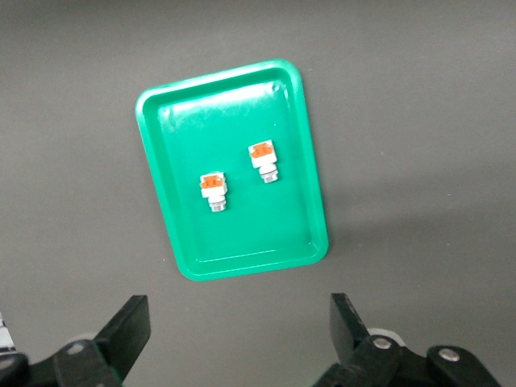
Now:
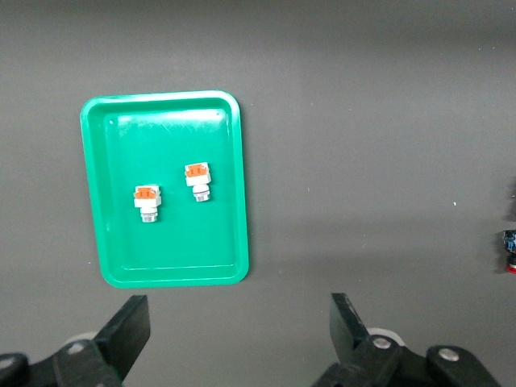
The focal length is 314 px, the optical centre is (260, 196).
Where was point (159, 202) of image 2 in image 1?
[226, 189]
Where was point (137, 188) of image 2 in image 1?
[202, 177]
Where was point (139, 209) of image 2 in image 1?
[207, 199]
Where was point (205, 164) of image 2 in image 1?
[269, 141]
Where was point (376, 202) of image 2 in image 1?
[461, 156]
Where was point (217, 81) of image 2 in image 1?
[270, 50]
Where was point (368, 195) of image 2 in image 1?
[450, 150]
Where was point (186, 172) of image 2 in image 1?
[251, 154]
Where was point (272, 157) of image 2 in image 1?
[339, 124]
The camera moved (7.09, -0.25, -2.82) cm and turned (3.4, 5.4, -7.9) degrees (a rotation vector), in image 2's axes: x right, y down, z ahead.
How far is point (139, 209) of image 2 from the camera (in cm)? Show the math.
Same point in image 1: (207, 199)
Lens distortion: small
With the camera's turn undone = (207, 199) rotated by (-3.4, -5.4, 7.9) degrees = (175, 208)
Disparity in x = 175 - 139 = 36 px
Pixels from centre = 175 - 260 = -85 px
Depth = (focal length * move right - pixels from centre * move ahead) / disparity = (314 * 7.09 - (-85) * (-2.82)) / 36 = (2226.26 - 239.7) / 36 = 1986.56 / 36 = 55.2 cm
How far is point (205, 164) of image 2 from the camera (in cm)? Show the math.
Same point in image 1: (269, 141)
Lens distortion: small
With the camera's turn undone = (269, 141) rotated by (-3.4, -5.4, 7.9) degrees = (246, 160)
Disparity in x = 246 - 205 = 41 px
Pixels from centre = 246 - 260 = -14 px
Depth = (focal length * move right - pixels from centre * move ahead) / disparity = (314 * 7.09 - (-14) * (-2.82)) / 41 = (2226.26 - 39.48) / 41 = 2186.78 / 41 = 53.3 cm
